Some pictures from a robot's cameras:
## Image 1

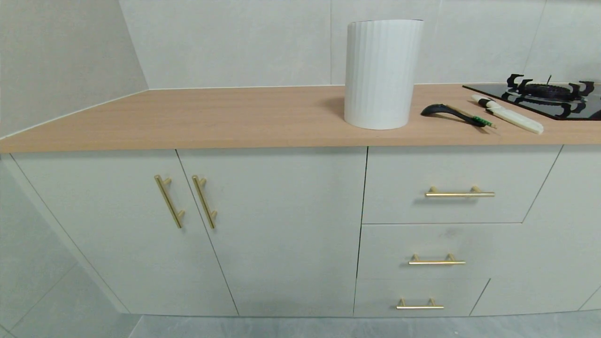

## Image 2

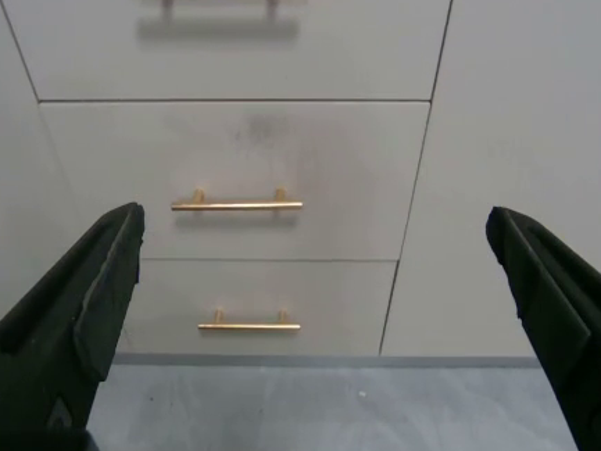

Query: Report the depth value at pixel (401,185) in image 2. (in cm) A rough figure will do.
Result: 56cm or so.
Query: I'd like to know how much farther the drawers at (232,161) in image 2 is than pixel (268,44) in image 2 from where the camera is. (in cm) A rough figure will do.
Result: 8cm behind.
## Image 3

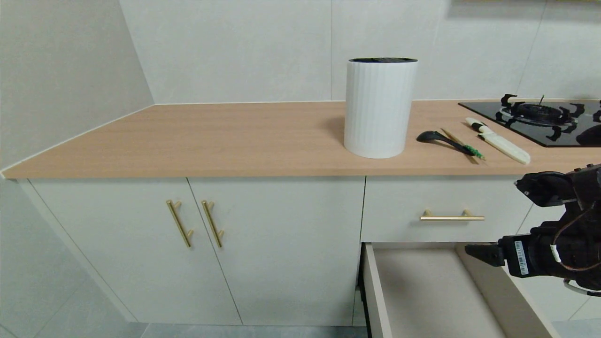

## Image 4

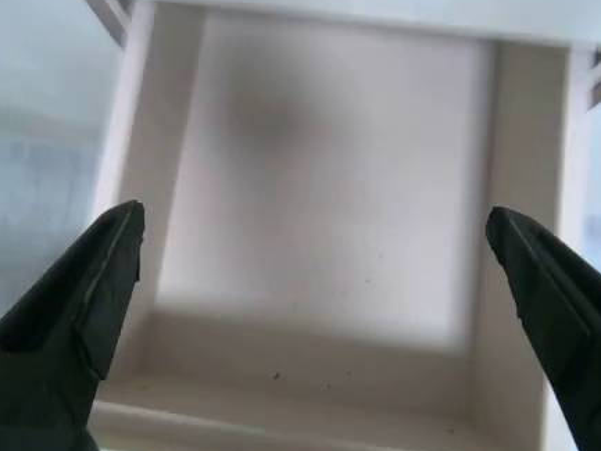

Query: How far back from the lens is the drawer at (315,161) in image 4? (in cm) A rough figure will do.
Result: Estimated at 48cm.
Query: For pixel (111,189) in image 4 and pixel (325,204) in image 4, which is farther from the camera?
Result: Probably pixel (325,204) in image 4.
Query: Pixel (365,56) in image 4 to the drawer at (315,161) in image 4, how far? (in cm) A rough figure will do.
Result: I get 13cm.
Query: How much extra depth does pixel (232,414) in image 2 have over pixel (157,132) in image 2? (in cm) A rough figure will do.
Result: About 24cm.
